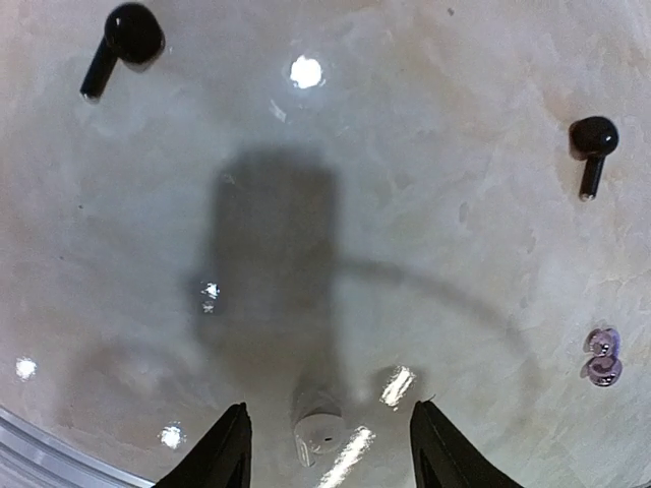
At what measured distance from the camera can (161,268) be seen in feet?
0.326

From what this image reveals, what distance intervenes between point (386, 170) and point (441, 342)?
0.064m

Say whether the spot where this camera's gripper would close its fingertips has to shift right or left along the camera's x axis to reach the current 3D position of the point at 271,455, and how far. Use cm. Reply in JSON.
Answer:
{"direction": "left", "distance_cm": 2.4}

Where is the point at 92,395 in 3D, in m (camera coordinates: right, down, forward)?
(-0.096, 0.063, 0.110)

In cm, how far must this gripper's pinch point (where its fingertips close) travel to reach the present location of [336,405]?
2.8

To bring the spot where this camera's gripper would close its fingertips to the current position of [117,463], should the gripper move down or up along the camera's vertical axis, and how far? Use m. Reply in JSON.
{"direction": "down", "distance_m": 0.052}

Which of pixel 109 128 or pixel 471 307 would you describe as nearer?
pixel 109 128

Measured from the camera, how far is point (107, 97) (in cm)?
8.3

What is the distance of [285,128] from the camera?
0.093 meters

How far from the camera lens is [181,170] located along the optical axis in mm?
92

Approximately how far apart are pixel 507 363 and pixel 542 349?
0.019m

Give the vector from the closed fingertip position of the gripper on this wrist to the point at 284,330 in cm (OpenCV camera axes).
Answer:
(-1.5, -2.4, 1.6)

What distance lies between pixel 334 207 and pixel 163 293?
0.197 feet

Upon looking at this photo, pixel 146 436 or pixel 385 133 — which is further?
pixel 146 436

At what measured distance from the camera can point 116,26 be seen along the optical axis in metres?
0.069

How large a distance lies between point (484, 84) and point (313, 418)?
130 mm

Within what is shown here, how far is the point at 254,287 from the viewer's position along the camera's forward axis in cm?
10.4

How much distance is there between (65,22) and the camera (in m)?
0.074

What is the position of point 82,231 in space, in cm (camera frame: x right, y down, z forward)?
(-7.9, -0.4, 9.3)

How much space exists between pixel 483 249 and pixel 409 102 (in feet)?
0.178

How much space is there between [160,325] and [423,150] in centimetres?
10.1

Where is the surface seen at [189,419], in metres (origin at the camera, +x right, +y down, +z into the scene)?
(-0.053, 0.069, 0.116)

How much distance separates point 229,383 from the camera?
0.370ft

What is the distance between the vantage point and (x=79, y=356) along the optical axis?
4.11 inches

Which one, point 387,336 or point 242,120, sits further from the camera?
point 387,336
